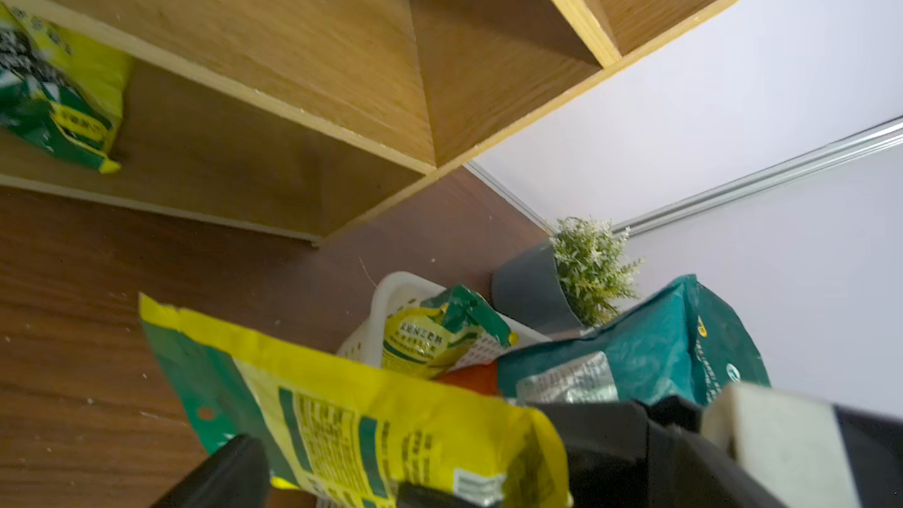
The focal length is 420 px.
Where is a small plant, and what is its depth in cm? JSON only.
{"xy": [594, 274], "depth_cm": 55.8}
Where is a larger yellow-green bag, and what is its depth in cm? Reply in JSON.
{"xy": [356, 429], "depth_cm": 14.3}
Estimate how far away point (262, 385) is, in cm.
15.6
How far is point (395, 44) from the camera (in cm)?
34.3
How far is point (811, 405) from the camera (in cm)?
9.1
